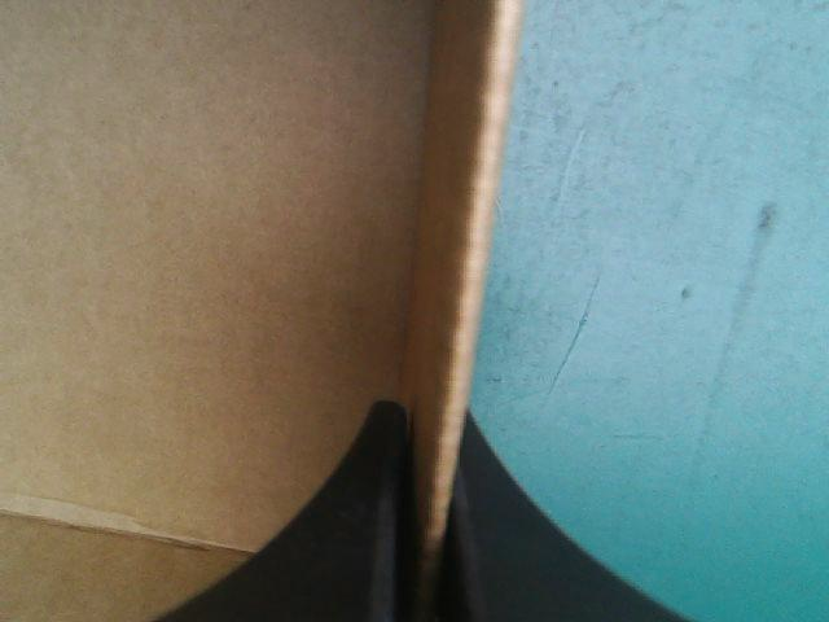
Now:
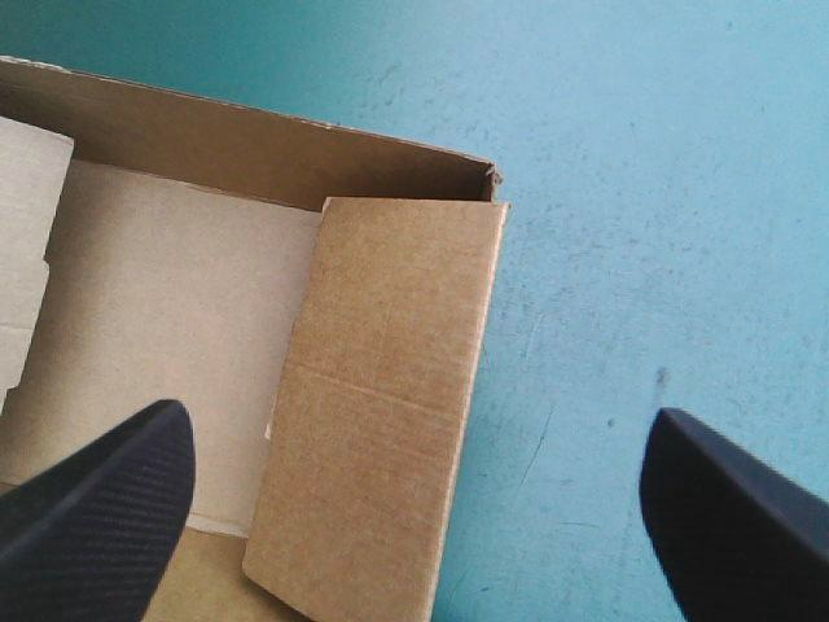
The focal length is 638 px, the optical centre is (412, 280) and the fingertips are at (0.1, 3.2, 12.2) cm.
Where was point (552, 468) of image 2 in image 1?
[597, 363]
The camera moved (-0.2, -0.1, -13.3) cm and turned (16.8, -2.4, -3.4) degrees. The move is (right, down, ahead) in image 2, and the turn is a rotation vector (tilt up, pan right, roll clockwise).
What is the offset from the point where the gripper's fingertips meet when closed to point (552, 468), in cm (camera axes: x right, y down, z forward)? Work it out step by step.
Same point in image 1: (597, 363)
Lens distortion: small
Without the rotation = (597, 363) rotated by (-16.8, 2.4, 3.4) degrees = (633, 583)
Disparity in y = 583 - 468 = 115 px
Pixels from centre = 583 - 280 = 303 px
Depth = (focal length * move down - pixels from centre * move ahead) / disparity = (638 * (-0.1) - 303 * (-13.3)) / 115 = (-63.8 - (-4029.9)) / 115 = 3966.1 / 115 = 34.5 cm
Right of the camera = (x - centre x) * depth / focal length = (552 - 412) * 34.5 / 638 = 7.6 cm
Down from the camera = (y - centre y) * depth / focal length = (468 - 280) * 34.5 / 638 = 10.2 cm
From the fingertips = (right, down, depth) - fingertips = (7.6, 10.2, 34.5) - (0.1, 3.2, 12.2) = (7.5, 7.0, 22.3) cm
Would the fingertips close on that exact spot? no
